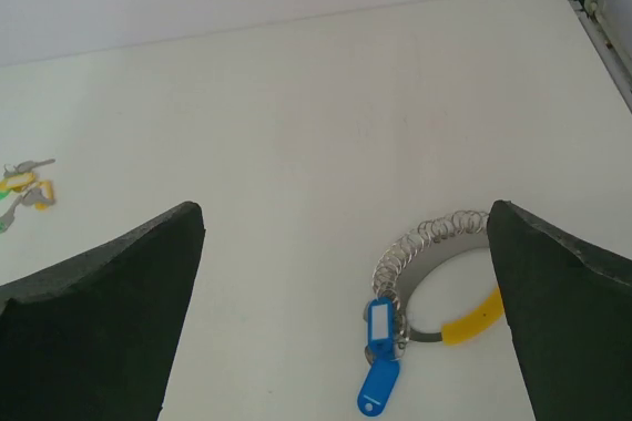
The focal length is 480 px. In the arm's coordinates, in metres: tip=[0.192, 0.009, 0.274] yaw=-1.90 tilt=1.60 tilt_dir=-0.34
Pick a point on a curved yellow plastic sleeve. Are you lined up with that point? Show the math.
Curved yellow plastic sleeve: at (461, 329)
Spot straight below the gripper: (415, 415)
Offset right in the image ≈ 0.043 m
Offset up in the image ≈ 0.061 m
Image right, in the arm's axes = (cos(yaw), sin(yaw)) = (cos(-1.90), sin(-1.90)) = (-0.323, -0.946)
Image up, in the arm's axes = (-sin(yaw), cos(yaw)) = (0.946, -0.323)
Move = offset right · image right + offset up · image up = 0.043 · (-0.323, -0.946) + 0.061 · (0.946, -0.323) = (0.044, -0.060) m
Target = tip + move = (0.192, 0.009) + (0.044, -0.060) = (0.236, -0.051) m
Distance to move = √(0.044² + (-0.060)²) = 0.074 m
Lined up (within 0.02 m)? 0.074 ≥ 0.02, so no
